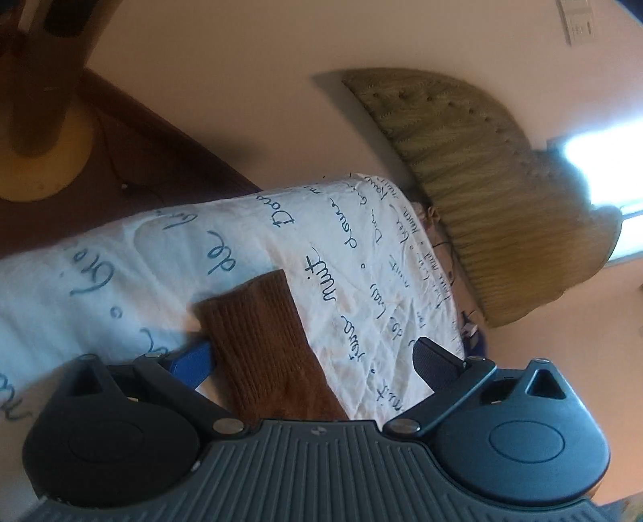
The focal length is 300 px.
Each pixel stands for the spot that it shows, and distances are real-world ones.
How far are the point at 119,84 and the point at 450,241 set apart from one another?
106.3cm

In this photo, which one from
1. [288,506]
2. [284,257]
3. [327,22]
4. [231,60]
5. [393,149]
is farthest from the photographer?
[393,149]

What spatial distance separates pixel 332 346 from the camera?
0.708 feet

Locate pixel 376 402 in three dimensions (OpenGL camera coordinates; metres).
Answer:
(0.050, -0.111, -0.231)

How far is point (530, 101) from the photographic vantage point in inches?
18.09

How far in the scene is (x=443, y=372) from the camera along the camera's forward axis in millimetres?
106

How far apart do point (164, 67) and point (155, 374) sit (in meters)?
0.64

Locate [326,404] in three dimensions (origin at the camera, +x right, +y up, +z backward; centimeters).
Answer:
(0.6, -9.0, -18.8)

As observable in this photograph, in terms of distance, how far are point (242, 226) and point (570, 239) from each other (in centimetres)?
120.8

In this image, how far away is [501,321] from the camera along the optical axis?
1834 millimetres

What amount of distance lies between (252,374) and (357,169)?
697mm

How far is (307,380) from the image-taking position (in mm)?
182

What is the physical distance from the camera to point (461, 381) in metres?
0.08

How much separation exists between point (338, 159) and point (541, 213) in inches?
25.83

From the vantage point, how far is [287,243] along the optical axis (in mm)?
200

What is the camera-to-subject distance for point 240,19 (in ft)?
1.23

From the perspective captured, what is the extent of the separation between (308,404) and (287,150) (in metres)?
0.66

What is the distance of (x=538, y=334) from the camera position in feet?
5.94

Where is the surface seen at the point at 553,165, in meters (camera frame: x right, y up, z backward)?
(0.633, 0.280, -0.581)

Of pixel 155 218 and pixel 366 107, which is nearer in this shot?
pixel 155 218

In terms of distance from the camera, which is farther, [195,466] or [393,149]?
[393,149]

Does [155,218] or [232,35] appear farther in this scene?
[232,35]

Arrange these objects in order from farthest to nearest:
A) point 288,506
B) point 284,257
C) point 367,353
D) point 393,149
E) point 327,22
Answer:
1. point 393,149
2. point 327,22
3. point 367,353
4. point 284,257
5. point 288,506
